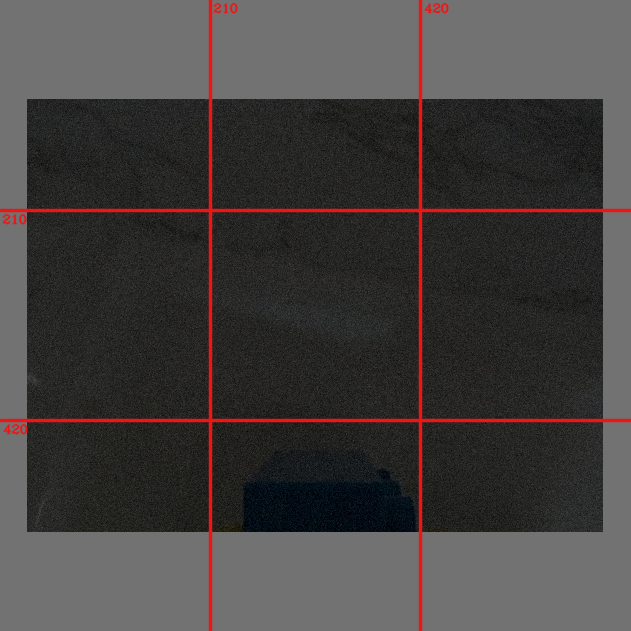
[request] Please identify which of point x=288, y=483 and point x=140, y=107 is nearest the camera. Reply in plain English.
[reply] Point x=288, y=483 is closer to the camera.
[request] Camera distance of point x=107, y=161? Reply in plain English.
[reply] Around 8.3 inches.
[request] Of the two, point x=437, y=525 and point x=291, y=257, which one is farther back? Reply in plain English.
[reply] Point x=291, y=257 is the more distant one.
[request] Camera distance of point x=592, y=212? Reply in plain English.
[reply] 8.4 inches from the camera.
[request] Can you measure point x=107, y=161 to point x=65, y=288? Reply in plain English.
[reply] Approximately 4.6 inches.
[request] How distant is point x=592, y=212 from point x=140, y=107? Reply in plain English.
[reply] I'd say 6.7 inches.
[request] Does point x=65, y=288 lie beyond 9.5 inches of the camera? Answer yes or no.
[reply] No.
